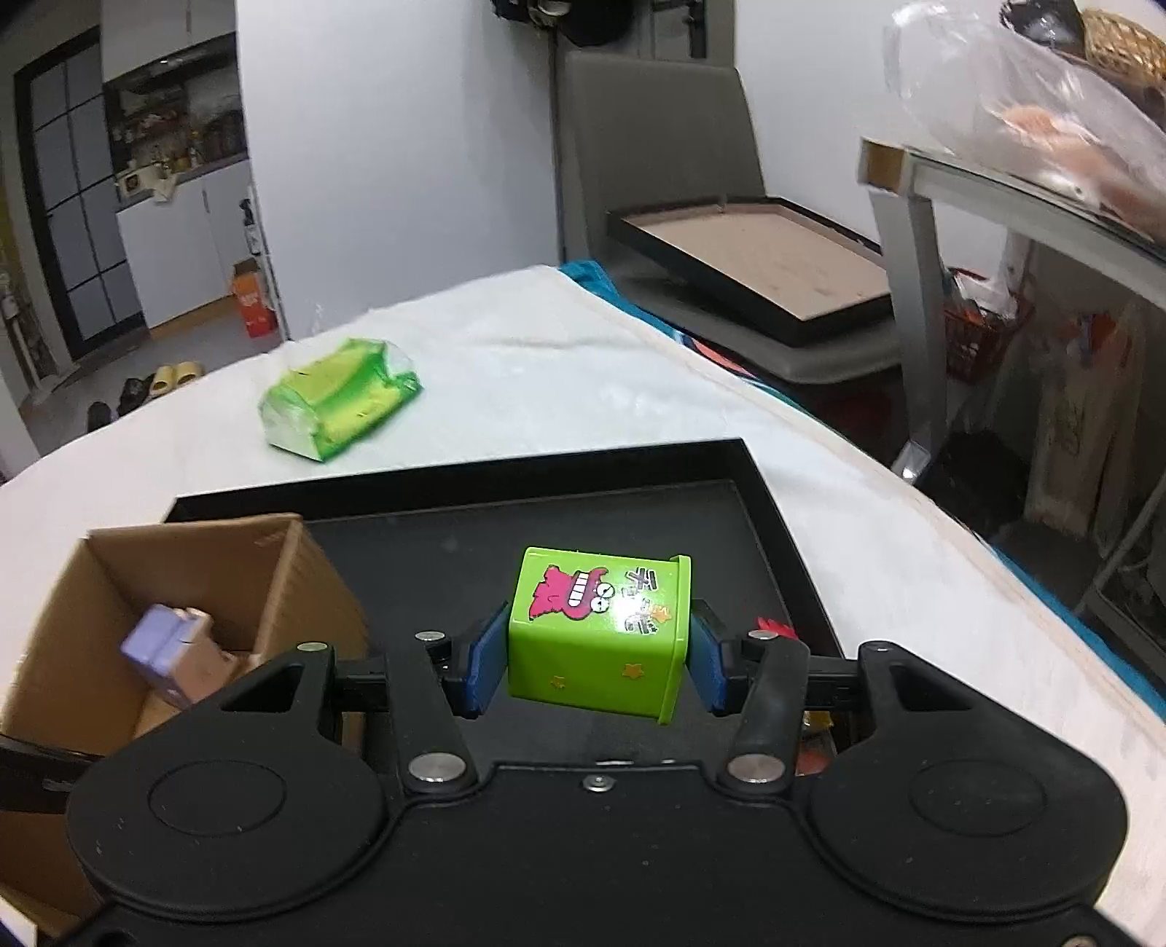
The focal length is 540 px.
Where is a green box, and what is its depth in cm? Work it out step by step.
Pixel: (597, 626)
Edge pixels: (508, 630), (687, 640)
Span in pixels = √((687 - 508)² + (640 - 630)²) = 179 px
Physical span ≈ 3.9 cm
Distance = focal length · physical span / span in pixels = 540 · 3.9 / 179 = 11.8 cm
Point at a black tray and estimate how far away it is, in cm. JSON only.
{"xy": [427, 544], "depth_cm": 30.4}
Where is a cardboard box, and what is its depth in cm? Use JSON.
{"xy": [256, 573], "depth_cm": 20.4}
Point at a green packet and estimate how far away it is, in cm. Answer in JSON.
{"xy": [329, 402], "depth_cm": 40.7}
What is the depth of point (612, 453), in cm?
32.0
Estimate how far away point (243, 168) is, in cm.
167.4
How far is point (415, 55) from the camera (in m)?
1.03
